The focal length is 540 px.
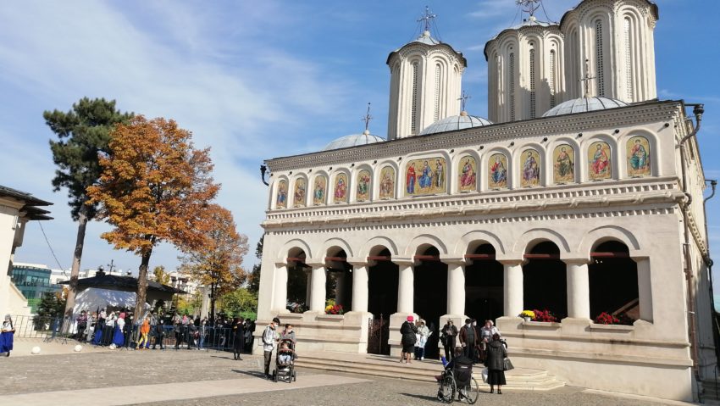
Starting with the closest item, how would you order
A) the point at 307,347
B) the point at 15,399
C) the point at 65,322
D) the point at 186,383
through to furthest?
1. the point at 15,399
2. the point at 186,383
3. the point at 307,347
4. the point at 65,322

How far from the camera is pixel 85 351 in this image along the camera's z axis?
2195 centimetres

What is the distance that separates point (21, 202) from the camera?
80.4 feet

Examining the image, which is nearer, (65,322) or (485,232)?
(485,232)

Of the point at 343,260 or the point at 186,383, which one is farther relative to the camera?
the point at 343,260

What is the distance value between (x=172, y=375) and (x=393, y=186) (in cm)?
1158

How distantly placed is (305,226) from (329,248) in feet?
5.59

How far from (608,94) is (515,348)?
13.4 metres

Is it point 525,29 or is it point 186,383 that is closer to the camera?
point 186,383

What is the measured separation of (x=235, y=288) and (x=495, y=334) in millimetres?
33082

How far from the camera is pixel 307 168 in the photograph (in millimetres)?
25547

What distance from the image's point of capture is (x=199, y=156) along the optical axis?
29.0 m

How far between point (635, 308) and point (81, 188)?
28.9 metres

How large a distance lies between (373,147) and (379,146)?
0.92 ft

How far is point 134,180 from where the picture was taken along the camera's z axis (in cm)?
2717

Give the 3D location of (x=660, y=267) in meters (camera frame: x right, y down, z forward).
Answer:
(9.12, 1.95, 16.41)

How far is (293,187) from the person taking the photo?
2584 cm

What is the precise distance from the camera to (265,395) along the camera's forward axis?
39.2 ft

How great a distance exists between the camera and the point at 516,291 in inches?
742

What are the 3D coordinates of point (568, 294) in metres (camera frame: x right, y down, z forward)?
(6.92, 3.03, 17.92)

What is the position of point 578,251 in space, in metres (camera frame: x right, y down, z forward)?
(7.22, 1.59, 17.81)

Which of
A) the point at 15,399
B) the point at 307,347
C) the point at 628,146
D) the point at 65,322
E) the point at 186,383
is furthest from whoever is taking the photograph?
the point at 65,322

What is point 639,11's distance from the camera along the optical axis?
2498 cm
